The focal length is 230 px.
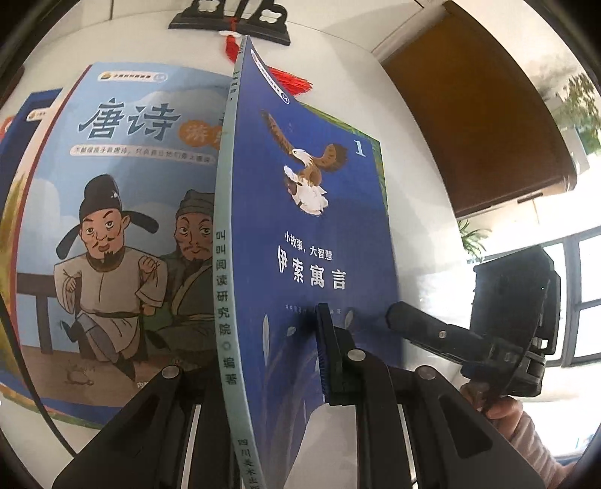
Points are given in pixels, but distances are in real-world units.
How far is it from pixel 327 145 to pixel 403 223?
11.9 cm

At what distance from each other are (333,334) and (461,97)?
431mm

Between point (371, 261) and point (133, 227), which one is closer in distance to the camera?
point (133, 227)

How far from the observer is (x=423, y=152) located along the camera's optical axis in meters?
0.298

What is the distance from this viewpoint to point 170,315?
0.108 m

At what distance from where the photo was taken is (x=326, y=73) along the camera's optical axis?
0.228 metres

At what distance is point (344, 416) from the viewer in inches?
6.18

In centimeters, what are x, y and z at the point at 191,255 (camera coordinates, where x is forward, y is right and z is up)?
(12.1, -6.0, -0.3)

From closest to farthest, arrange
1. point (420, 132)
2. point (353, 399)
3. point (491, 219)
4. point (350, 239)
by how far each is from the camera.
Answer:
point (353, 399) < point (350, 239) < point (420, 132) < point (491, 219)

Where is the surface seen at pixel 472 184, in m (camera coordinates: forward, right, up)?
(0.291, 0.289, 0.109)

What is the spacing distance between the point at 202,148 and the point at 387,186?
0.601 feet

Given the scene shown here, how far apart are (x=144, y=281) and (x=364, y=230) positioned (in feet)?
0.519

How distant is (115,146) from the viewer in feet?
0.338

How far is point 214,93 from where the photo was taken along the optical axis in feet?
0.490

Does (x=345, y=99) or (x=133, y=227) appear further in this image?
(x=345, y=99)

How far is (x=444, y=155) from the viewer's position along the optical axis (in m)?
0.322

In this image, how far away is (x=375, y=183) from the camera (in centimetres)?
20.3

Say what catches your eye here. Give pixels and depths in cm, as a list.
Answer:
- white table (421, 181): 27.1 cm
- blue eagle book (312, 233): 14.1 cm
